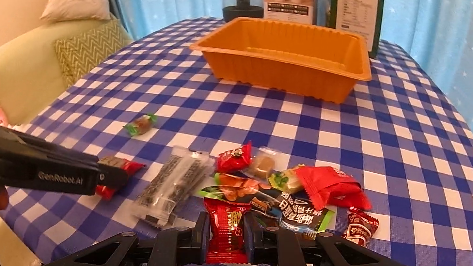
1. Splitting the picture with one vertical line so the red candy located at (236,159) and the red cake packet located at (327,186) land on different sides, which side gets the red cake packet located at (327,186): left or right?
right
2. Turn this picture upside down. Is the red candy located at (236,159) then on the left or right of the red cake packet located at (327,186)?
right
